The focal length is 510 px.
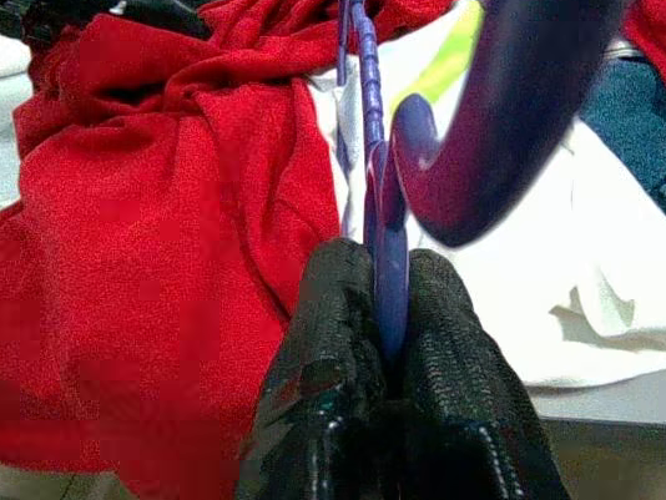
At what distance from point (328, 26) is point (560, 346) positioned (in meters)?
0.181

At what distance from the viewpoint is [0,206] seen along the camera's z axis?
293 mm

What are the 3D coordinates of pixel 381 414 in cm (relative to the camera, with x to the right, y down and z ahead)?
(0.6, 2.0, 6.2)

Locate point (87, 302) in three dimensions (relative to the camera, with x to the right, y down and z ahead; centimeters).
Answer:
(-8.1, 1.7, 16.7)

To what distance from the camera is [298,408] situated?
58 millimetres

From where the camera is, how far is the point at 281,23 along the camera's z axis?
0.896 ft

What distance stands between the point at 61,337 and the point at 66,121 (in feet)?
0.452

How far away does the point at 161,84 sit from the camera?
246 mm

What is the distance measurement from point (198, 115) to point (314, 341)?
0.619 feet

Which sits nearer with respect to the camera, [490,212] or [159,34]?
[490,212]

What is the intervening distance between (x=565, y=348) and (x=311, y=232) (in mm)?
99

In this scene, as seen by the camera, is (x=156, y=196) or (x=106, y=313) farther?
(x=156, y=196)

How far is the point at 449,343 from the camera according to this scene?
0.065m

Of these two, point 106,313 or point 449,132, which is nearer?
point 449,132

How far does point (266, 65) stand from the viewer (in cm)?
23.6

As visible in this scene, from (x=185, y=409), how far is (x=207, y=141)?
11.0cm

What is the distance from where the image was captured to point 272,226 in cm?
19.1

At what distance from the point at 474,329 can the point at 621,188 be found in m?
0.168

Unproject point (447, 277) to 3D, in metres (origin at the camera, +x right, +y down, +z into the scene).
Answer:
(0.018, 0.004, 0.079)

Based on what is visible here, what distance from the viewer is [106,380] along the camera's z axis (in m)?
0.160

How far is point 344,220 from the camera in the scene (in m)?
0.187

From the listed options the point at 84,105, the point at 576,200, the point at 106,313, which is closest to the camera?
the point at 106,313

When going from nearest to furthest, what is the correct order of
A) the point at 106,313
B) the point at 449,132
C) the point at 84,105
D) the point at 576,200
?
the point at 449,132 < the point at 106,313 < the point at 576,200 < the point at 84,105
